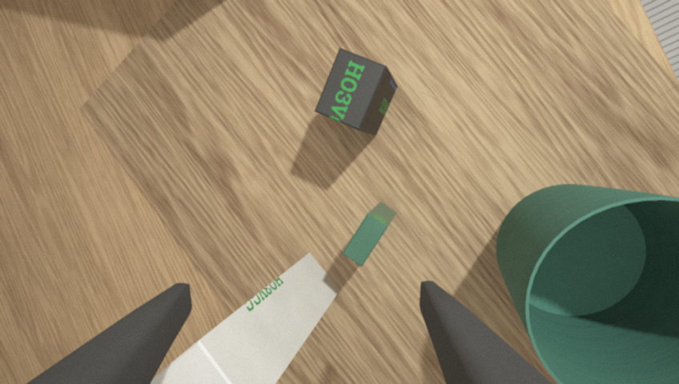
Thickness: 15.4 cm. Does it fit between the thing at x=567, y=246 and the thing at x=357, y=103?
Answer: nope
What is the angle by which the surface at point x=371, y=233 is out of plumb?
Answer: 90°
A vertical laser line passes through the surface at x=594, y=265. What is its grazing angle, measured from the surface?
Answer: 90°
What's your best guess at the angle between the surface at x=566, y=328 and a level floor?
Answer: 88°
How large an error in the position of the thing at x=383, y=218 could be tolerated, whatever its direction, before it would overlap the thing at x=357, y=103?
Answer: 4.3 cm
